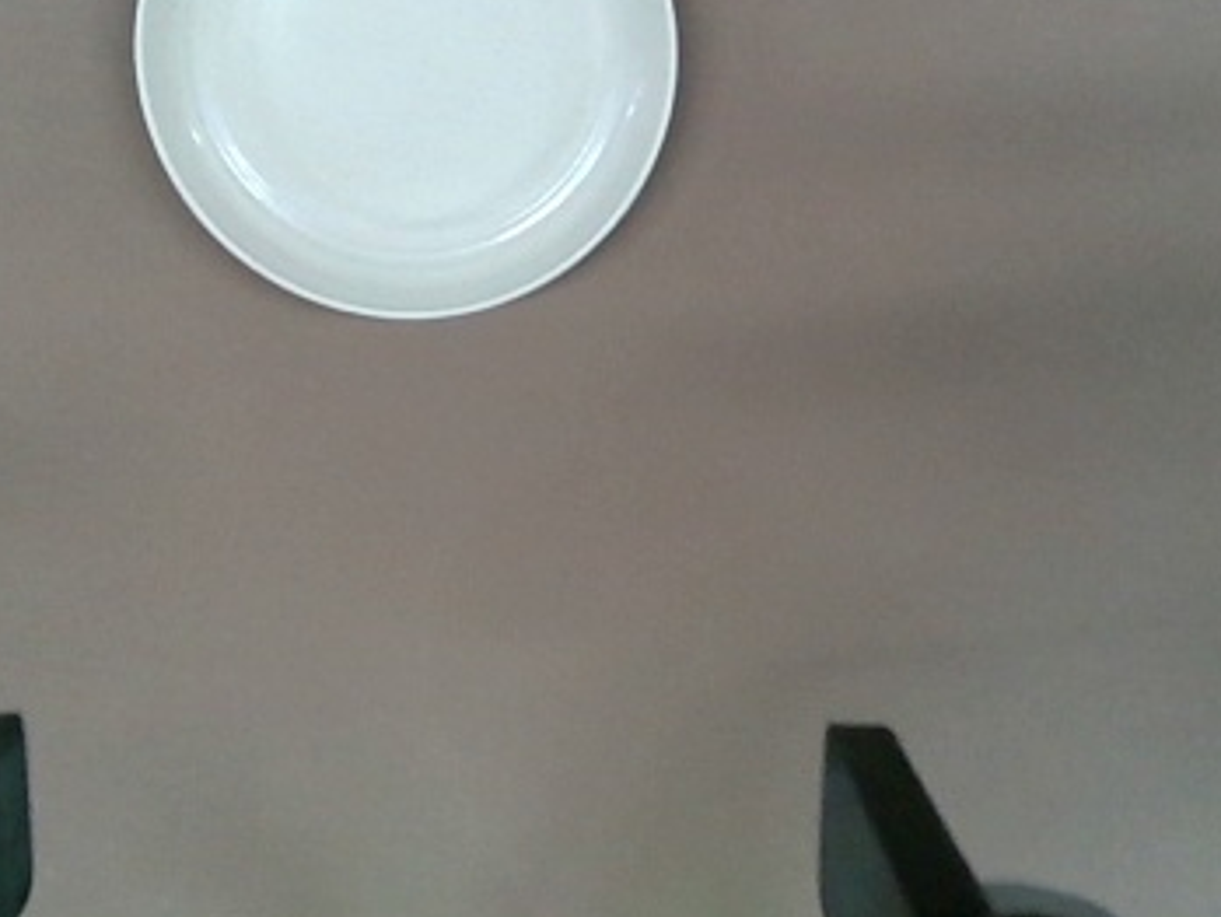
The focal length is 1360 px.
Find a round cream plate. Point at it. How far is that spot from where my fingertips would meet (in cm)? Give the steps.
Where the fingertips would meet: at (437, 754), depth ~ 16.4 cm
Round cream plate: at (404, 8), depth ~ 51.2 cm
Ahead = object depth - fingertip depth = 51.2 - 16.4 = 34.8 cm
Right of the fingertips ~ -3.5 cm
Down from the fingertips ~ -15.5 cm
Total distance = sqrt(ahead**2 + right**2 + down**2) = sqrt(34.8**2 + (-3.5)**2 + (-15.5)**2) = 38.3 cm
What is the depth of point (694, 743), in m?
0.62
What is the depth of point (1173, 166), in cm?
54.2
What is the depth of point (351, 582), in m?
0.59
